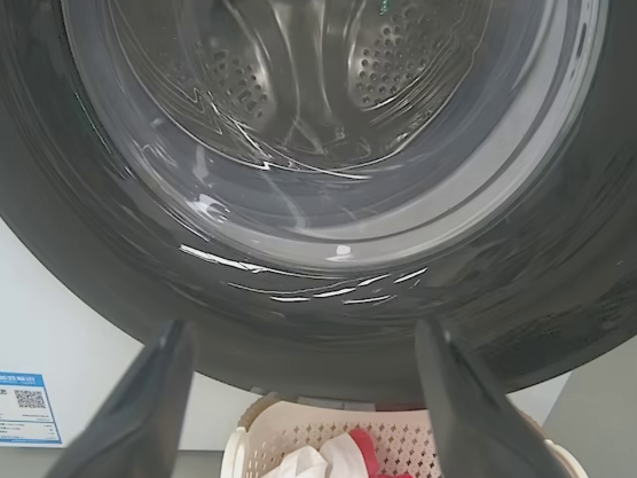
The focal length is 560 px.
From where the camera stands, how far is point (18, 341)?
0.464 meters

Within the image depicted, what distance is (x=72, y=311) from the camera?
450mm

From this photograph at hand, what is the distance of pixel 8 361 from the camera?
0.474 meters

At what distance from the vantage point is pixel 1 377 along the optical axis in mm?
483

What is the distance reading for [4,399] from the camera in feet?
1.633

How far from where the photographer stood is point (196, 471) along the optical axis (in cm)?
56.2

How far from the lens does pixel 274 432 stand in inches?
19.43
